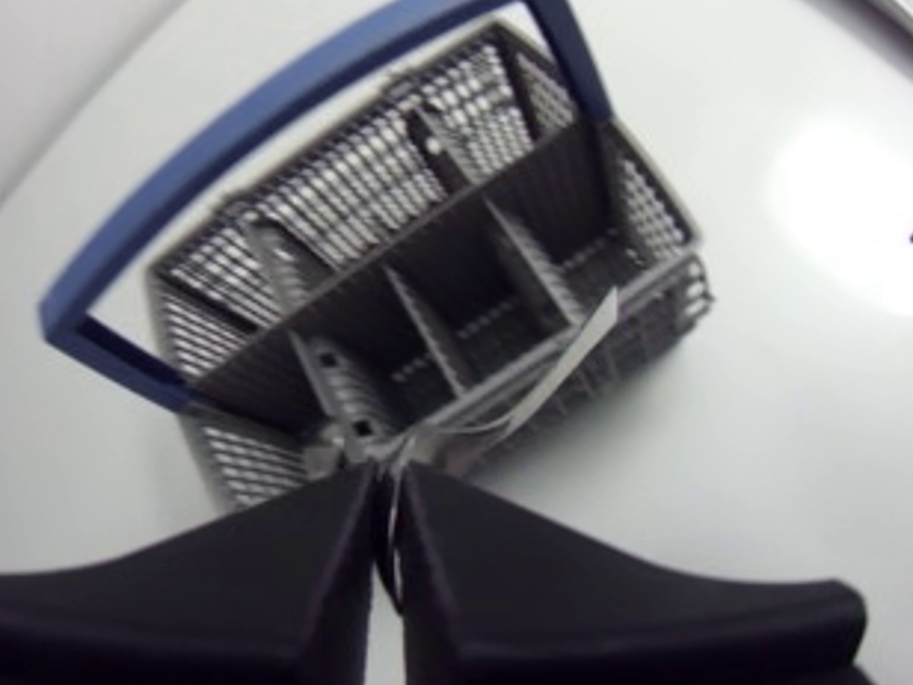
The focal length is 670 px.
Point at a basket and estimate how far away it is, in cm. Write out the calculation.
Pixel: (377, 292)
Opposite edges: (164, 404), (614, 122)
Size in pixels = sqrt((614 - 164)^2 + (404 - 122)^2) = 531 px
Real size ≈ 22.2 cm
Distance = focal length * real size / size in pixels = 670 * 22.2 / 531 = 28.0 cm
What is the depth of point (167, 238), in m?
0.49
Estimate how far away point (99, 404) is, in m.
0.47
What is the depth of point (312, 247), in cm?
35.9
